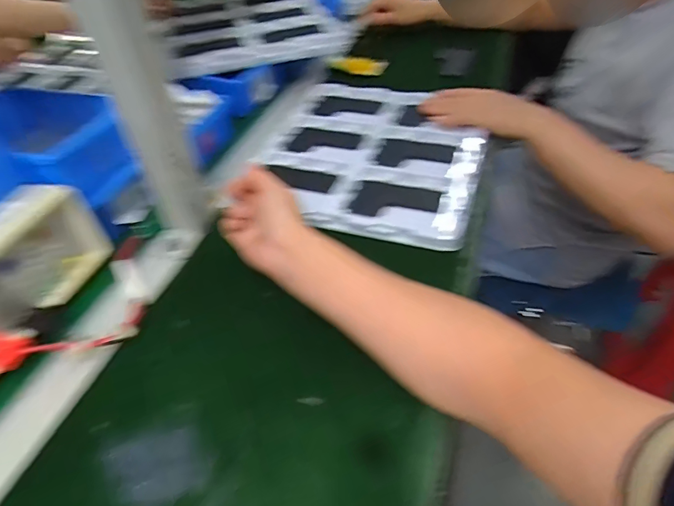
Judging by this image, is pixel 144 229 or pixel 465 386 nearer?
pixel 465 386

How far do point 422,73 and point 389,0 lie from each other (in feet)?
0.558

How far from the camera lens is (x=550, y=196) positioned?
0.765 meters

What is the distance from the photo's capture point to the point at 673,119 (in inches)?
21.32

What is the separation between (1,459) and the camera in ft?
1.119

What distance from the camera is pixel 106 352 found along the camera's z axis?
0.394 metres

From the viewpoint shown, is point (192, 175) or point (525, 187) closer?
point (192, 175)

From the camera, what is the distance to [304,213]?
1.631 ft

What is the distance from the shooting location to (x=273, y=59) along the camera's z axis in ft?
2.196

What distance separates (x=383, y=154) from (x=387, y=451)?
1.273ft

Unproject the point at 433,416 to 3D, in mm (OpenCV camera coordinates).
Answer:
(74, 126, 340)

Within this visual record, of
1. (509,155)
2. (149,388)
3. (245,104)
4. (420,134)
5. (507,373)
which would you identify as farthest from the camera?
(509,155)

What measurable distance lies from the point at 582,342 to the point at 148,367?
1.051 m

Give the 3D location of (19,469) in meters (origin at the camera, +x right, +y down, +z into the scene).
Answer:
(-0.241, 0.164, 0.337)

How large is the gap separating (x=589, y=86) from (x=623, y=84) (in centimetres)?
6.0

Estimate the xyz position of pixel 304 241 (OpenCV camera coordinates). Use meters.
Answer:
(-0.028, -0.010, 0.384)

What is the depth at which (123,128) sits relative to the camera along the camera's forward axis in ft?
1.378

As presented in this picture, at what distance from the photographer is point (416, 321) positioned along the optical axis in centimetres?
34.2

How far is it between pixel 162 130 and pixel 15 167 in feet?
0.449

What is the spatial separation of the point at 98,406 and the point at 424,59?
2.382 feet

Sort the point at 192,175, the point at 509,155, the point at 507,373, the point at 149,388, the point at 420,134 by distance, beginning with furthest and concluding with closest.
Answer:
the point at 509,155 → the point at 420,134 → the point at 192,175 → the point at 149,388 → the point at 507,373

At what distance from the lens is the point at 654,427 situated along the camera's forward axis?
0.775ft
